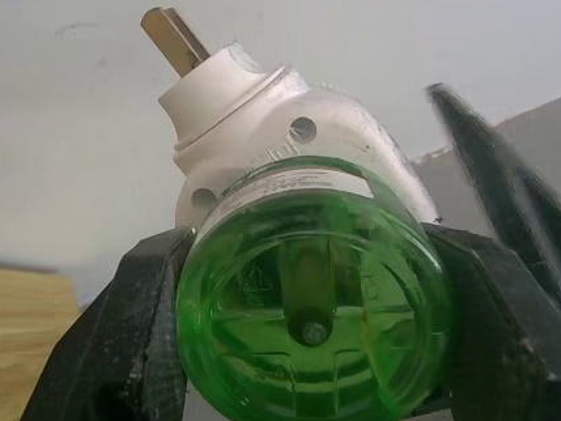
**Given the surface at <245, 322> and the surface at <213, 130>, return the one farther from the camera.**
surface at <213, 130>

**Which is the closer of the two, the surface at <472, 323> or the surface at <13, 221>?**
surface at <472, 323>

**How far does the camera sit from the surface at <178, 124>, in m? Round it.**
0.11

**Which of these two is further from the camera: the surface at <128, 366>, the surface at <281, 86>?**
surface at <281, 86>

